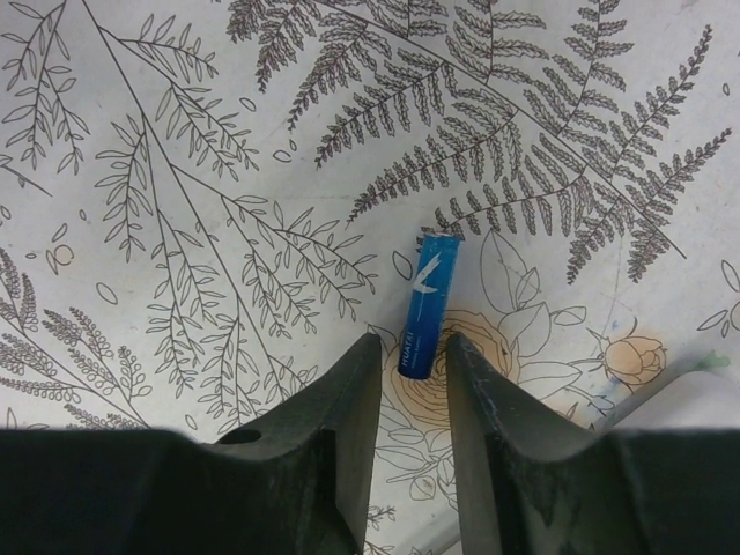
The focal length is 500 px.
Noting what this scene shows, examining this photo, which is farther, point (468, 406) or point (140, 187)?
point (140, 187)

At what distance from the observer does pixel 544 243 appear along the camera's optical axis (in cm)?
14.2

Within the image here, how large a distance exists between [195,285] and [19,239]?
5.4 cm

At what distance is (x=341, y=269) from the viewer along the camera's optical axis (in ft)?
0.490

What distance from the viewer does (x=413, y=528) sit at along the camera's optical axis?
0.164 meters

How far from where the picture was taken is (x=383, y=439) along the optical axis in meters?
0.158

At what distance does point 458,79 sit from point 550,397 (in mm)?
98

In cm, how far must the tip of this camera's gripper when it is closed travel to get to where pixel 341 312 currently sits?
2.3

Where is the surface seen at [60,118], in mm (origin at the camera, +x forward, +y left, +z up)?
(149, 87, 45)

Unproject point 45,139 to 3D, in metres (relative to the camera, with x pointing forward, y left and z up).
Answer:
(0.150, 0.092, 0.039)

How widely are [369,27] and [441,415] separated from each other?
115 mm

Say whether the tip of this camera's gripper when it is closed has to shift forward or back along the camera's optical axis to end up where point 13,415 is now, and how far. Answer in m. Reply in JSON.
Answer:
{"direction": "forward", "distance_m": 0.020}

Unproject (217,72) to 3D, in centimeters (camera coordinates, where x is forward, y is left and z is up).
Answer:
(14.2, 4.2, 5.7)

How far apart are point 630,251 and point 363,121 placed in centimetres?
8.6

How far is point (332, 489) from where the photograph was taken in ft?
0.232

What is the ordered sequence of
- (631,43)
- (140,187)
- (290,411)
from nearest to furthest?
(290,411), (631,43), (140,187)

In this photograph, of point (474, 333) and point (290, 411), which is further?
point (474, 333)

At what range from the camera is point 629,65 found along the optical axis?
131mm

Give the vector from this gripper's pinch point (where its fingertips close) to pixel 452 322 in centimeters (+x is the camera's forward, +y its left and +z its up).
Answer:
(0.1, -1.2, 0.7)

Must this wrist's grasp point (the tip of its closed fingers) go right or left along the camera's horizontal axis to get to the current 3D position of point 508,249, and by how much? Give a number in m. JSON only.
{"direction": "right", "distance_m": 0.028}

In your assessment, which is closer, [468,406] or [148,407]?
[468,406]

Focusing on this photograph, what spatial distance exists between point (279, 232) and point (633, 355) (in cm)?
11.3

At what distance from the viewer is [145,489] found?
0.033 metres

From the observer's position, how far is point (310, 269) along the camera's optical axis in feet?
0.493

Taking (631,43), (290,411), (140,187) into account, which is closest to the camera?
(290,411)

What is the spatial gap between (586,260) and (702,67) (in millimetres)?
61

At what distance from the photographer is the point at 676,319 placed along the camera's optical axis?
142 millimetres
